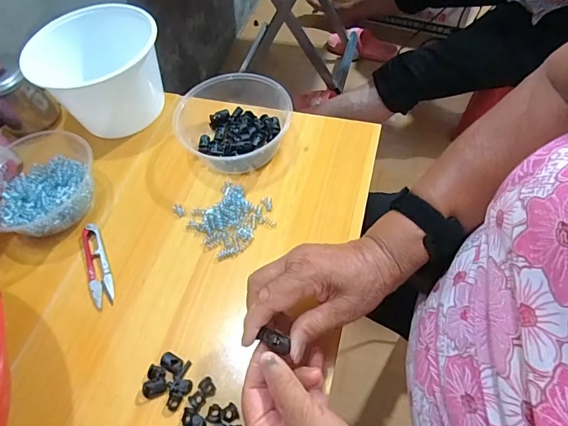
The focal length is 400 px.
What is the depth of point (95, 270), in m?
0.433
